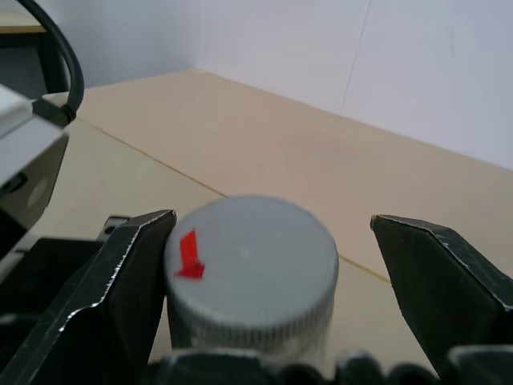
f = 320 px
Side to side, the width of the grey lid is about 4.2 cm.
